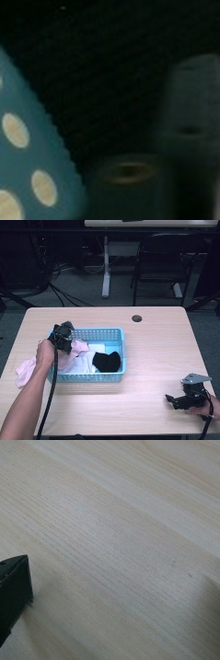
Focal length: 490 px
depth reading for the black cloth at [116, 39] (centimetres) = 12.7
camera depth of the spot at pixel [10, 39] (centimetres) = 13.3
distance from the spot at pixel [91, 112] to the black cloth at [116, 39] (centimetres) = 2.0
